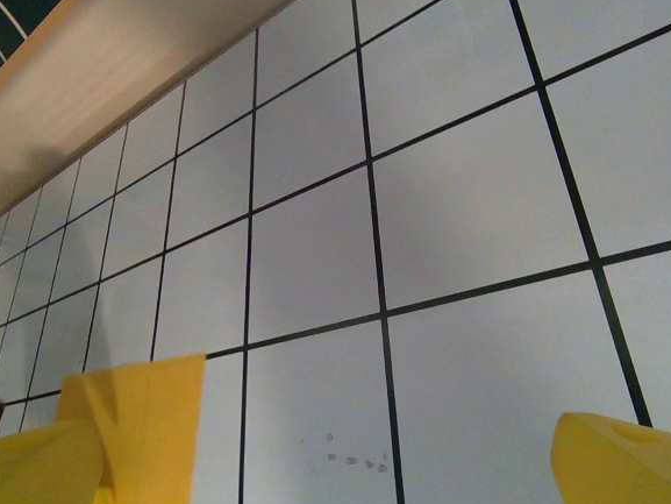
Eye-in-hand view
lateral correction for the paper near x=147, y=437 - 121 mm to the left
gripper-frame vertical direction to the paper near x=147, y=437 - down
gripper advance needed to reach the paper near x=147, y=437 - 171 mm
